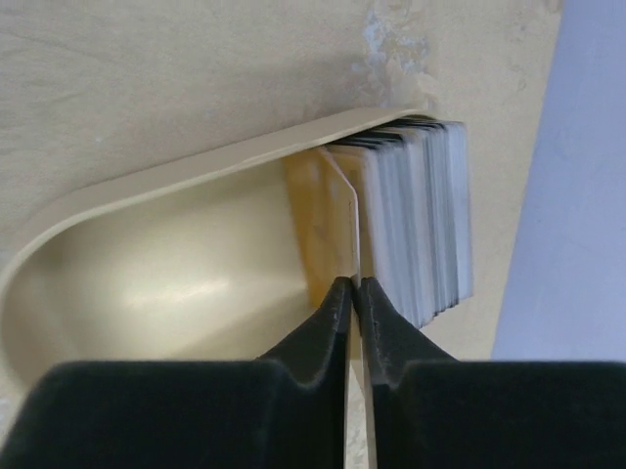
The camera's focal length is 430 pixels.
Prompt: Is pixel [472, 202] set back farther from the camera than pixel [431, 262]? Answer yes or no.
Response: yes

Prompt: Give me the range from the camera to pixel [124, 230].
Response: about 17.2 cm

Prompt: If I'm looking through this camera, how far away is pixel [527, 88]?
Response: about 27.1 cm

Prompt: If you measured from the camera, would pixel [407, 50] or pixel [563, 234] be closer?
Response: pixel [407, 50]

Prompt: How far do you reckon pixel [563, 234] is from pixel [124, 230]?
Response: about 30.1 cm

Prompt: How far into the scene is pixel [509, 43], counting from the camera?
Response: about 25.1 cm

